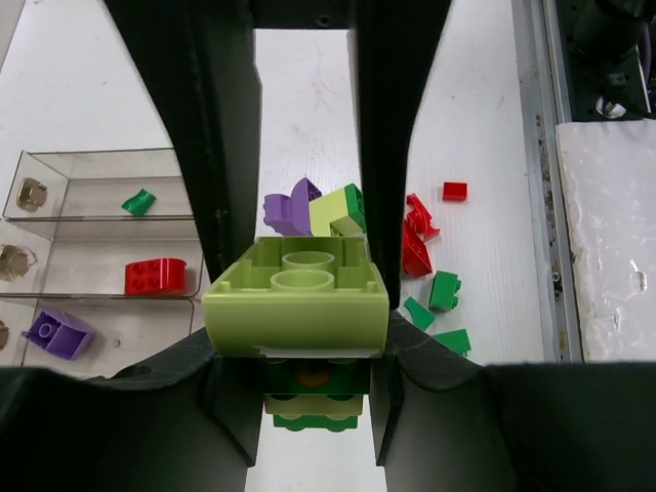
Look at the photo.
Estimate how far from the lens the spot at pixel [324, 296] is. A rough figure will do. Answer: roughly 3 in
From this vantage point, how far off is the spot at pixel [285, 207]? A rough figure will do. Answer: roughly 15 in
Estimate depth: the spot at pixel [610, 300]. A rough figure will do. Answer: roughly 14 in
Give an estimate of the distance between the spot at pixel [592, 275] and the spot at pixel [458, 443]. A rough figure will do. Answer: roughly 16 in
Give the depth of the spot at pixel [458, 443] relative to the camera. A rough figure will do. Answer: roughly 2 in
What's the camera's distance to the spot at pixel [400, 377]? A rough figure will do. Answer: roughly 3 in
